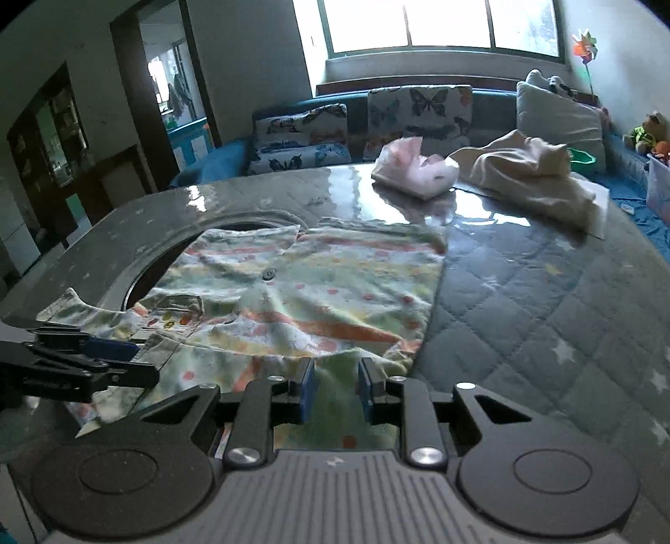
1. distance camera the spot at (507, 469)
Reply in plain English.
From the viewpoint of this photo, the spot at (507, 469) is 4.7 centimeters away.
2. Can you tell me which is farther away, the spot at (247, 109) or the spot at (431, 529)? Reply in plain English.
Between the spot at (247, 109) and the spot at (431, 529), the one lying at greater depth is the spot at (247, 109).
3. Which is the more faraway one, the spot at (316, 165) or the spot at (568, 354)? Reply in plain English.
Ranking the spot at (316, 165) and the spot at (568, 354) by depth, the farther comes out as the spot at (316, 165).
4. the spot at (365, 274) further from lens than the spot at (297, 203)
no
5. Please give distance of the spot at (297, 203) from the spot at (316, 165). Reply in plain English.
A string stretched from the spot at (297, 203) to the spot at (316, 165) would measure 127.9 centimeters.
